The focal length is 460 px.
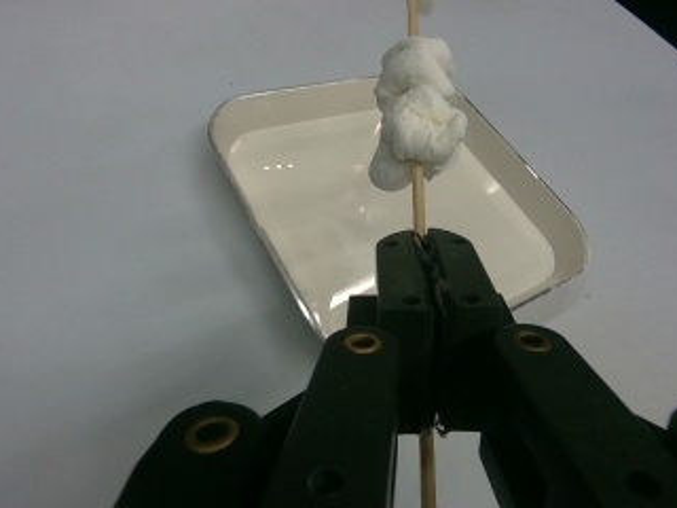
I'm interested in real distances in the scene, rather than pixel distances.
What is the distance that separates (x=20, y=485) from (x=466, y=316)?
0.141 m

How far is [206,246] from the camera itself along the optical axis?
19.5 cm

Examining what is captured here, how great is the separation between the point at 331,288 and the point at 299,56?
16.6 centimetres

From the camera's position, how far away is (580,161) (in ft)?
0.929

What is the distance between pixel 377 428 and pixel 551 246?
205mm

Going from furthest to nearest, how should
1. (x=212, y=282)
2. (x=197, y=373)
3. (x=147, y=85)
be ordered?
(x=147, y=85) → (x=212, y=282) → (x=197, y=373)

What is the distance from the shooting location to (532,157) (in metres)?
0.275

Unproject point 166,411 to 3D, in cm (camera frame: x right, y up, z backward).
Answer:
(-5.7, -5.2, -15.6)

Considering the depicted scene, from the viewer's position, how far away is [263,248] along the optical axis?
200mm

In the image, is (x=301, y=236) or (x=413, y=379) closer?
(x=413, y=379)

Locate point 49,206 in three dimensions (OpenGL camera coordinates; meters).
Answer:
(-0.115, 0.019, -0.193)

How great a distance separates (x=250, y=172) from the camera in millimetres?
221

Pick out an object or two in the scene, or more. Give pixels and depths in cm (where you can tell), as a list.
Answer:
- tray (299, 200): 21.7 cm
- thin wooden skewer (415, 200)

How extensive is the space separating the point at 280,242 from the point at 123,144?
0.286 ft

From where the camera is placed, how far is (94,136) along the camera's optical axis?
21.7cm

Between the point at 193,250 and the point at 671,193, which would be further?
the point at 671,193

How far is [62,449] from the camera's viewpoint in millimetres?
145

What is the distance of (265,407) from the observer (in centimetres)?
16.3
